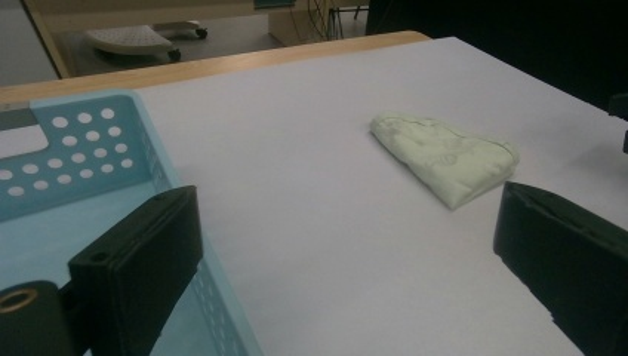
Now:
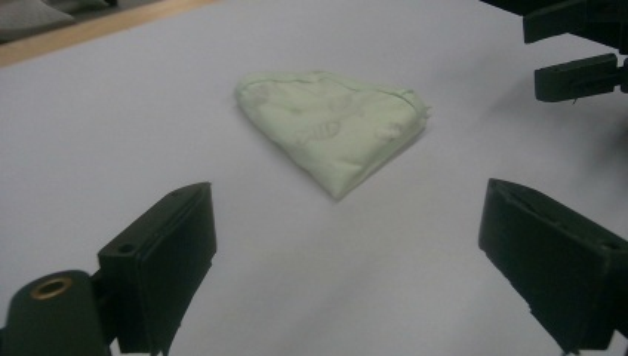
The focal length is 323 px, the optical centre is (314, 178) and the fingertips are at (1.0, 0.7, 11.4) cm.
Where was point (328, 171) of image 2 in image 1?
[448, 188]
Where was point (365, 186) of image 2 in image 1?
[472, 203]
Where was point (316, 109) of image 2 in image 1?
[434, 144]
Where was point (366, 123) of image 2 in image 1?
[476, 160]
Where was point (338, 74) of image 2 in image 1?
[447, 123]
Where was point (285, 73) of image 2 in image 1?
[409, 115]
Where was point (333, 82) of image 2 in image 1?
[444, 128]
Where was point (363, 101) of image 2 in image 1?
[472, 144]
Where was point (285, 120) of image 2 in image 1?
[413, 148]
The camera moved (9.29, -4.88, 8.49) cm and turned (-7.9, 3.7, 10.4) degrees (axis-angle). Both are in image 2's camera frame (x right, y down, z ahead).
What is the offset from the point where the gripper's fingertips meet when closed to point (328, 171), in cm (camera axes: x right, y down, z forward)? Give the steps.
Match in image 1: (448, 188)
Lens distortion: small
Without the rotation = (448, 188) rotated by (7.9, -3.7, -10.4) degrees = (421, 122)
Disparity in x = 421 − 328 = 93 px
Pixels from centre = 421 − 314 = 107 px
Depth = (focal length × move right − pixels from centre × move ahead) ÷ disparity = (323 × 9.29 − 107 × 8.49) ÷ 93 = (3000.67 − 908.43) ÷ 93 = 2092.24 ÷ 93 = 22.5 cm
Right of the camera = (x − centre x) × depth ÷ focal length = (328 − 314) × 22.5 ÷ 323 = 1.0 cm
Down from the camera = (y − centre y) × depth ÷ focal length = (171 − 178) × 22.5 ÷ 323 = -0.5 cm
Offset = (right, down, depth) − fingertips = (1.0, -0.5, 22.5) − (1.0, 0.7, 11.4) = (0.0, -1.2, 11.1) cm
If I closed now, would that point be between the fingertips? no
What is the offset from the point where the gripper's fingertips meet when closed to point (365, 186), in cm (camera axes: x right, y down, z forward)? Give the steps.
Match in image 1: (472, 203)
Lens distortion: small
Without the rotation = (472, 203) rotated by (7.9, -3.7, -10.4) degrees = (446, 132)
Disparity in x = 446 − 365 = 81 px
Pixels from centre = 446 − 314 = 132 px
Depth = (focal length × move right − pixels from centre × move ahead) ÷ disparity = (323 × 9.29 − 132 × 8.49) ÷ 81 = (3000.67 − 1120.68) ÷ 81 = 1879.99 ÷ 81 = 23.2 cm
Right of the camera = (x − centre x) × depth ÷ focal length = (365 − 314) × 23.2 ÷ 323 = 3.7 cm
Down from the camera = (y − centre y) × depth ÷ focal length = (186 − 178) × 23.2 ÷ 323 = 0.6 cm
Offset = (right, down, depth) − fingertips = (3.7, 0.6, 23.2) − (1.0, 0.7, 11.4) = (2.7, -0.1, 11.8) cm
If I closed now, would that point be between the fingertips? no
